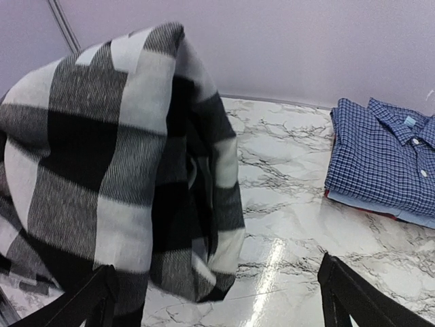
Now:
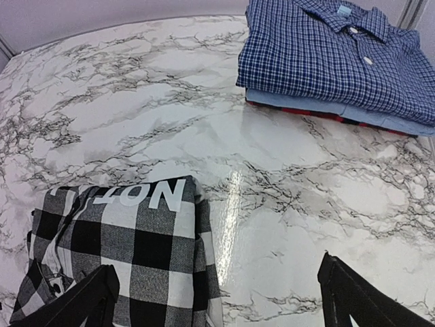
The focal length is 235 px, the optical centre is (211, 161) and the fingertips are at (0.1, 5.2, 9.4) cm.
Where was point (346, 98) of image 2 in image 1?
[403, 206]
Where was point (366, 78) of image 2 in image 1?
[420, 190]
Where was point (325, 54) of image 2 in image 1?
[393, 168]
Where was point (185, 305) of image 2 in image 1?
out of view
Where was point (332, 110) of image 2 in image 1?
[390, 212]
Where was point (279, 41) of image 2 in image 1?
[360, 155]
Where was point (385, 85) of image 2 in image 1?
[433, 196]
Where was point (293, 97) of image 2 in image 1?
[364, 201]
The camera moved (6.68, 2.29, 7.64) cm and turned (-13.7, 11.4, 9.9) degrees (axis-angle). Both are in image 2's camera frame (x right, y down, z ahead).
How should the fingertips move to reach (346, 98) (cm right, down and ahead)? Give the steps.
In image 1: (403, 206)
Lens distortion: too large to triangulate
Depth ≈ 21.9 cm
Right of the camera ≈ 14.7 cm
Down from the camera ≈ -6.8 cm
Offset = (right, down, depth) - fingertips = (14.7, -6.8, 21.9) - (0.1, 5.2, 9.4) = (14.6, -12.0, 12.5) cm
Between the fingers? no
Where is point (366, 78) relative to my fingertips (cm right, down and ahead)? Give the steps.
In image 1: (420, 190)
Lens distortion: too large to triangulate
Depth ≈ 20.7 cm
Right of the camera ≈ 16.9 cm
Down from the camera ≈ -9.1 cm
Offset = (right, down, depth) - fingertips = (16.9, -9.1, 20.7) - (0.1, 5.2, 9.4) = (16.8, -14.3, 11.3) cm
Between the fingers? no
